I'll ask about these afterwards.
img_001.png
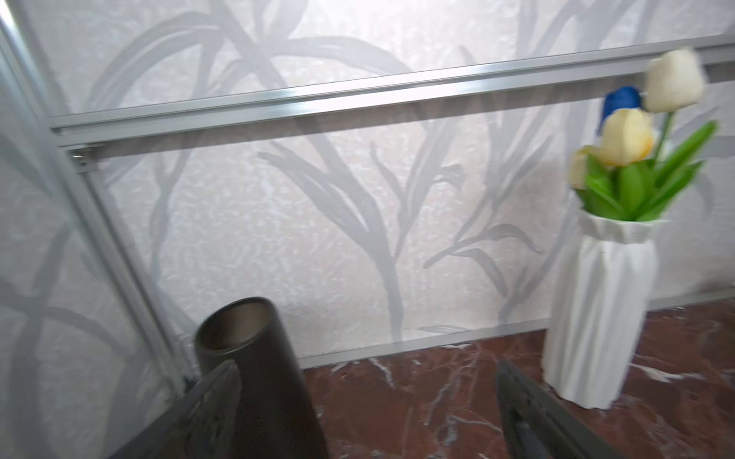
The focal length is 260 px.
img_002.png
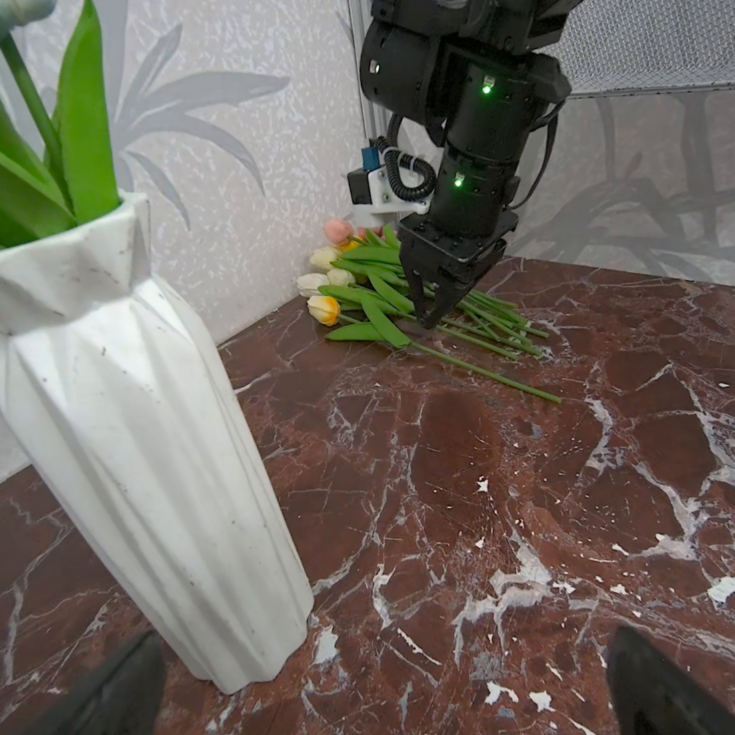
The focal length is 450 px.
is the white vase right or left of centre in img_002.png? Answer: left
